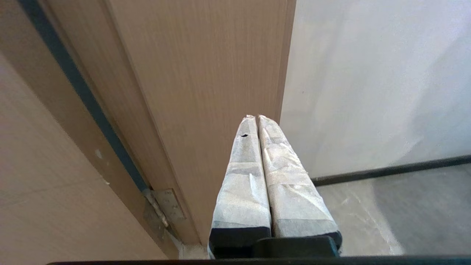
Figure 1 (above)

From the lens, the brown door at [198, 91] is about 319 mm away.
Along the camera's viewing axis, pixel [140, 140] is 389 mm out.
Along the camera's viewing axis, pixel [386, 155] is 807 mm out.
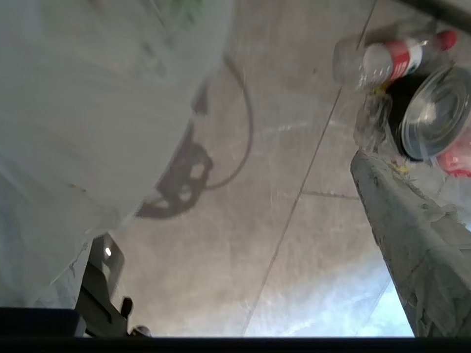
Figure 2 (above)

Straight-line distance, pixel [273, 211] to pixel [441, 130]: 341 mm.
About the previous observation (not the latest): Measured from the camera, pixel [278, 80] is 324 mm away.
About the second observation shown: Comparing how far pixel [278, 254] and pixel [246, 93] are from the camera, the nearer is pixel [246, 93].
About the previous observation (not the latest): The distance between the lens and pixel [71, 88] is 286 mm.
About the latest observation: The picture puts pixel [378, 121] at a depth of 613 mm.
